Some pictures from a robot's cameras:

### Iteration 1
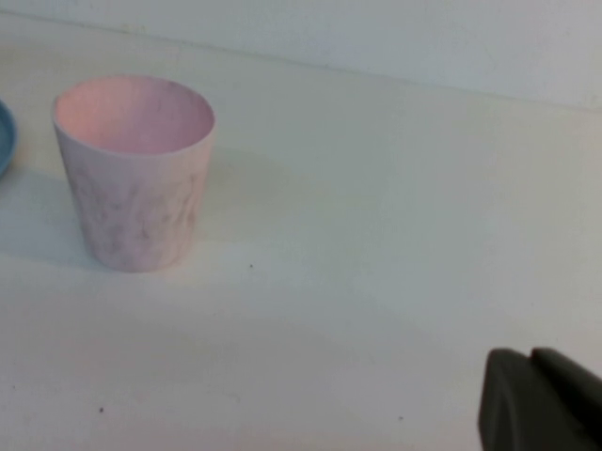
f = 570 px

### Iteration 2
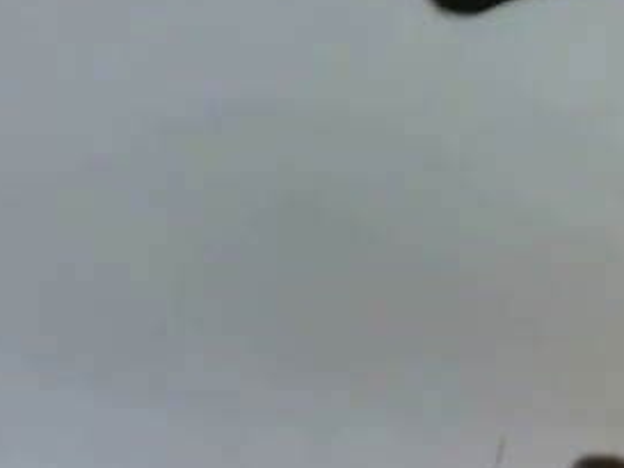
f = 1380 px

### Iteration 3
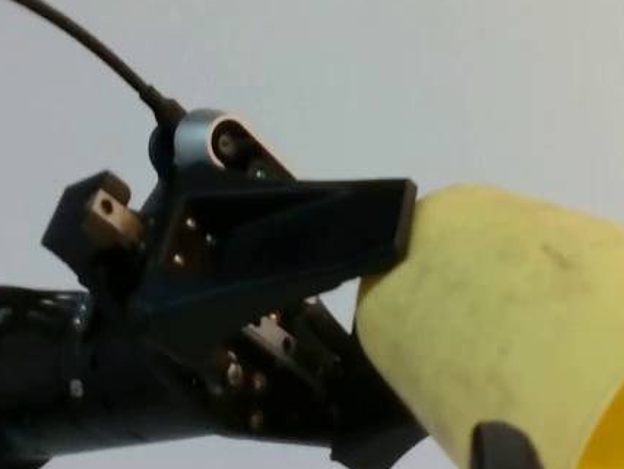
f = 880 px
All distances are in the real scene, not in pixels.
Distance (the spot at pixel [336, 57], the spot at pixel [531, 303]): 44cm
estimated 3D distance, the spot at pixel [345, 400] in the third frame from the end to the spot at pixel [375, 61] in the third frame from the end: 39cm

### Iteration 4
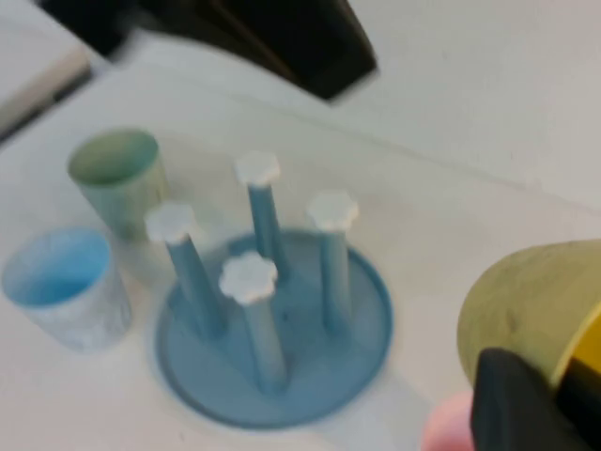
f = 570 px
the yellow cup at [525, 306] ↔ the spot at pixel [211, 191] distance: 48cm
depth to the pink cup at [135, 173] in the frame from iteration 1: 26cm
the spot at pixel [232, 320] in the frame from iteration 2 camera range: 75cm
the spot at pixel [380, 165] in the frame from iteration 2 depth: 67cm
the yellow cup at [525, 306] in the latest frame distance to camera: 12cm
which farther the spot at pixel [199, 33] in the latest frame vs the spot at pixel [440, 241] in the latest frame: the spot at pixel [440, 241] in the latest frame
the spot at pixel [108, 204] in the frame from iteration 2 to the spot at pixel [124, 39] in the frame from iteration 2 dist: 10cm
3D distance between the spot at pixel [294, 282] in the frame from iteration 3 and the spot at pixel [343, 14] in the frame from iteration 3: 41cm
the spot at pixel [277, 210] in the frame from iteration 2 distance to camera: 71cm
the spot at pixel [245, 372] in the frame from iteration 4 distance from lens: 43cm
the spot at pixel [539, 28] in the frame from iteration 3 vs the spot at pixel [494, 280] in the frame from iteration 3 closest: the spot at pixel [494, 280] in the frame from iteration 3
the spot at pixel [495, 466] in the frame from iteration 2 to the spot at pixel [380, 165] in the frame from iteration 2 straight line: 17cm
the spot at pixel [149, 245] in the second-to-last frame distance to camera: 24cm
